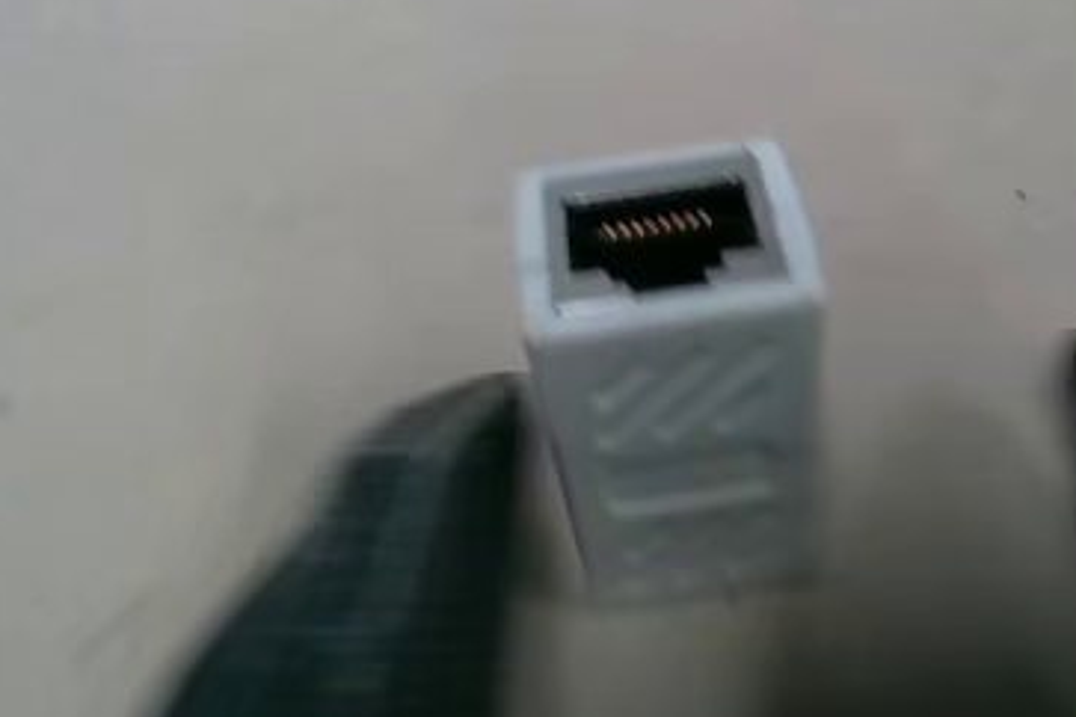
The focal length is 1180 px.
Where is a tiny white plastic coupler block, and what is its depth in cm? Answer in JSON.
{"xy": [668, 371], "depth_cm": 8.6}
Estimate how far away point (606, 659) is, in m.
0.097
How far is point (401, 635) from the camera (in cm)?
6.7
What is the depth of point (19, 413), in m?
0.115
